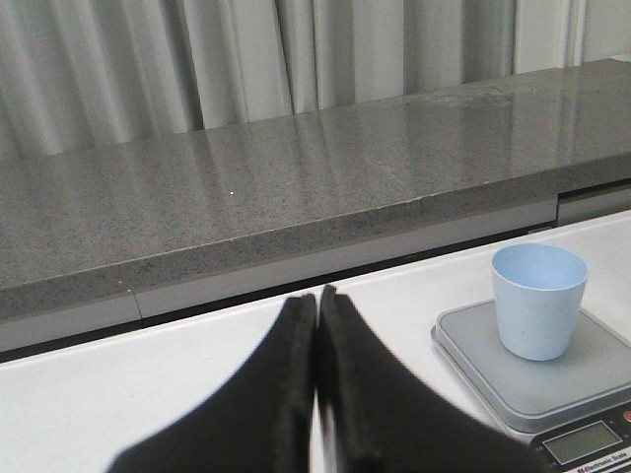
| the spot at pixel (419, 315) vs the spot at pixel (247, 409) farther | spot at pixel (419, 315) |
| greater camera distance (the spot at pixel (461, 171), the spot at pixel (463, 441)) | spot at pixel (461, 171) |
| the spot at pixel (311, 183) range from camera (mm) | 717 |
| the spot at pixel (534, 246) range from camera (mm) | 435 |
| the spot at pixel (498, 145) depth (mm) | 773 |
